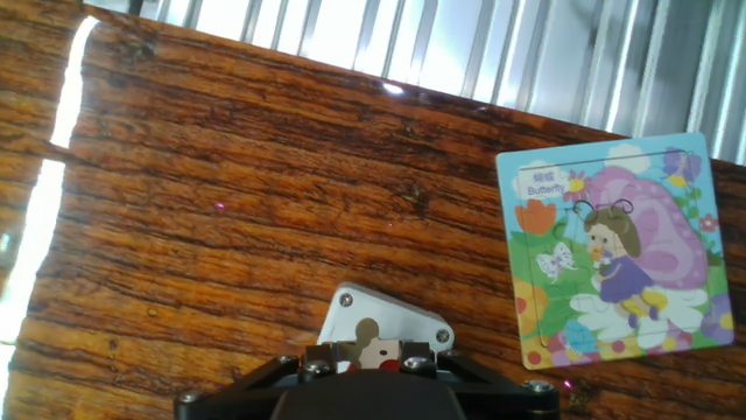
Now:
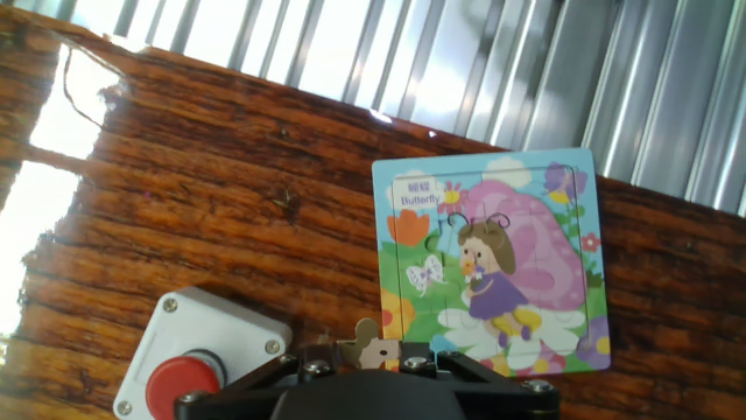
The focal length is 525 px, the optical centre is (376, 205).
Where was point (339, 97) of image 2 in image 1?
[458, 92]
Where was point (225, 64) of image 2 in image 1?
[349, 66]
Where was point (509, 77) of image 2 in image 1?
[620, 67]
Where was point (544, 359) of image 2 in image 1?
[672, 337]
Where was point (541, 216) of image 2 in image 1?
[662, 200]
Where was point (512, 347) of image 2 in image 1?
[641, 327]
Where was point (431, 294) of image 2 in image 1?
[563, 280]
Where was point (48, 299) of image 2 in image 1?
[196, 301]
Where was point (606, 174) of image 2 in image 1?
[716, 156]
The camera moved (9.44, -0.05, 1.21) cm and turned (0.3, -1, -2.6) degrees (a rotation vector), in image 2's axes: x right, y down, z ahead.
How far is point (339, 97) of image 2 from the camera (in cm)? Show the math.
In image 1: (458, 92)
Lens distortion: small
Corrected for the turn = (458, 92) rotated by (-0.3, 1, 2.6) degrees = (472, 99)
Shift in x = 472 - 339 = 133 px
Pixels from centre = 472 - 376 = 96 px
Depth = (focal length * move right - pixels from centre * move ahead) / shift = (525 * 9.44 - 96 * 1.21) / 133 = (4956 - 116.16) / 133 = 4839.84 / 133 = 36.4 cm
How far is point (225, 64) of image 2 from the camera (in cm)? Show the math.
In image 1: (349, 66)
Lens distortion: small
Corrected for the turn = (349, 66) rotated by (-0.3, 1, 2.6) degrees = (364, 68)
Shift in x = 364 - 225 = 139 px
Pixels from centre = 364 - 376 = -12 px
Depth = (focal length * move right - pixels from centre * move ahead) / shift = (525 * 9.44 - (-12) * 1.21) / 139 = (4956 - (-14.52)) / 139 = 4970.52 / 139 = 35.8 cm
